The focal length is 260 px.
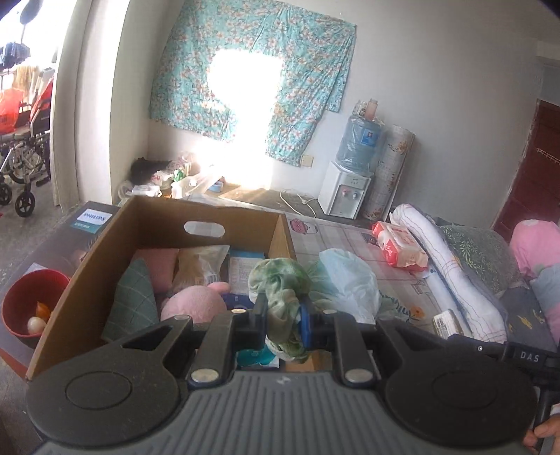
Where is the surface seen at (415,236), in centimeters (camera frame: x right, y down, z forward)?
(39.7, -0.8, 71.2)

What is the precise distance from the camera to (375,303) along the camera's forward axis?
0.341 m

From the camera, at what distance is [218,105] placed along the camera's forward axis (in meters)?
1.660

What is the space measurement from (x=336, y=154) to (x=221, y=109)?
0.946 meters

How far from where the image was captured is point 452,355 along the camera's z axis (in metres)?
0.061

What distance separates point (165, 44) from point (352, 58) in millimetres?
1370

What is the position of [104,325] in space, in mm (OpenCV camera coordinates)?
(-245, 118, 286)

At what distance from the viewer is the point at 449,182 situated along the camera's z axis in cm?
208.5

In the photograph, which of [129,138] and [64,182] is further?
[129,138]

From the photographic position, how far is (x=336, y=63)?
156.2cm

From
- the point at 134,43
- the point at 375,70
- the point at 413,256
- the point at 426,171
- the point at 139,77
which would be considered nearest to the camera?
the point at 413,256

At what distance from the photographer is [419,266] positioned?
616 millimetres

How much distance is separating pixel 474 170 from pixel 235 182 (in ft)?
7.501

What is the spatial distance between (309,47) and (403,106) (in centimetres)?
86.0

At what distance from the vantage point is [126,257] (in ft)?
1.255

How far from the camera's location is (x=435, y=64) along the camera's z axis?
151.4 centimetres

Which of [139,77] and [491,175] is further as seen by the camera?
[491,175]

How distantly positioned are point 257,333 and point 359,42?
2100mm

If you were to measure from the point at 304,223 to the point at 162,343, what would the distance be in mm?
654

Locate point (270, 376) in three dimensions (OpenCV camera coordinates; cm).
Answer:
(-0.3, 3.5, 6.1)

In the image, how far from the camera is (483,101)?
1.644 metres

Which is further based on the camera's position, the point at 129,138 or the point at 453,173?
the point at 453,173

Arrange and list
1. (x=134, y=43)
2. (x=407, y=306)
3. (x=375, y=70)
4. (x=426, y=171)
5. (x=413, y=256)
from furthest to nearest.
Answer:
(x=426, y=171), (x=375, y=70), (x=134, y=43), (x=413, y=256), (x=407, y=306)
